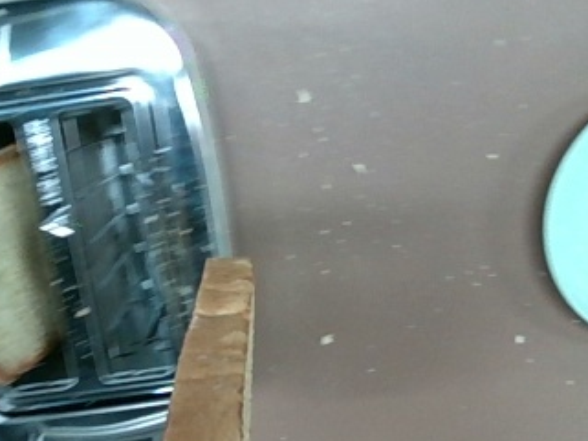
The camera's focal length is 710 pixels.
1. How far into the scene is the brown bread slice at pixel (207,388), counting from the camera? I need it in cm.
17.0 cm
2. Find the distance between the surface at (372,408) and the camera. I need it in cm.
56.6 cm
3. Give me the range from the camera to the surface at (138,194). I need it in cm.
34.5 cm
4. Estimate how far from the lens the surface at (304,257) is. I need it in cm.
53.9 cm
